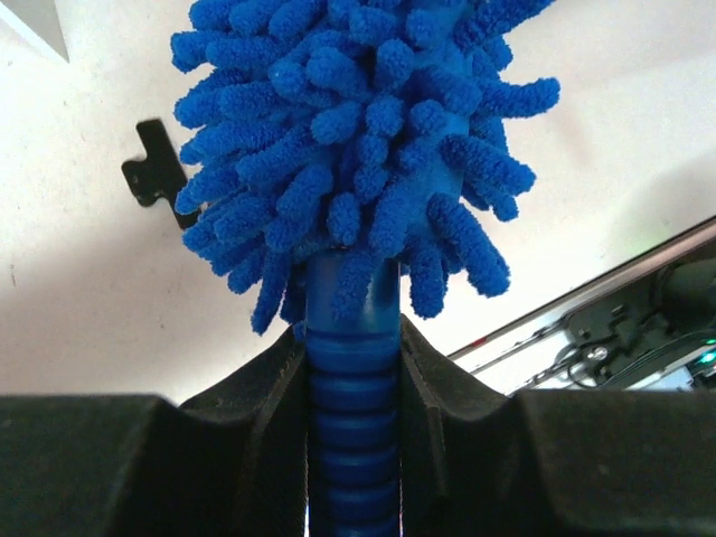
the spot at [368, 458] depth (from camera) (inches):
4
the spot at [10, 254] depth from viewpoint (inches):
14
the spot at [215, 198] camera distance (inches):
4
